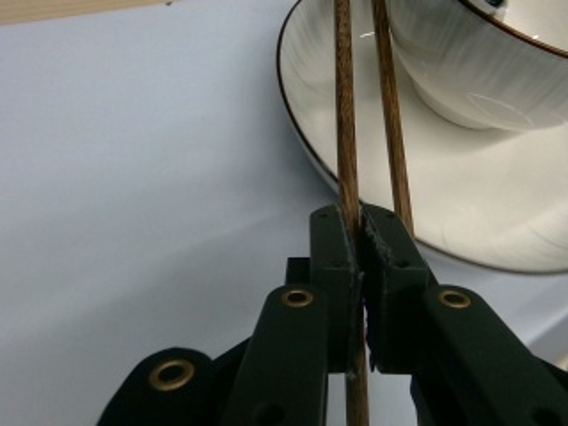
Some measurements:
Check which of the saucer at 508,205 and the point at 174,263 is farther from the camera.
the saucer at 508,205
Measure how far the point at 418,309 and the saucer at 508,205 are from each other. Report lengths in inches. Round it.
around 5 inches
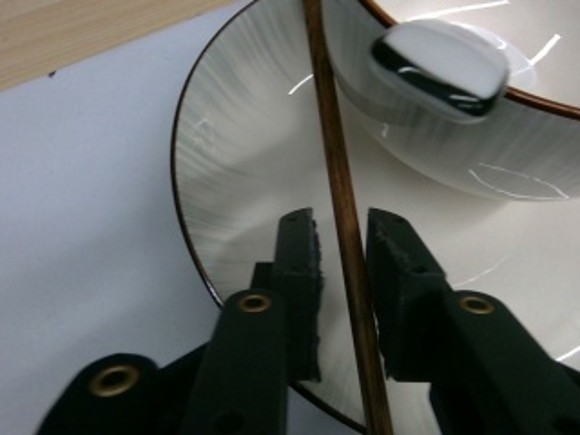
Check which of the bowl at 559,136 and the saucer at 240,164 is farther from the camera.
the saucer
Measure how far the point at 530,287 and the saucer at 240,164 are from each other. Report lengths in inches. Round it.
around 4 inches
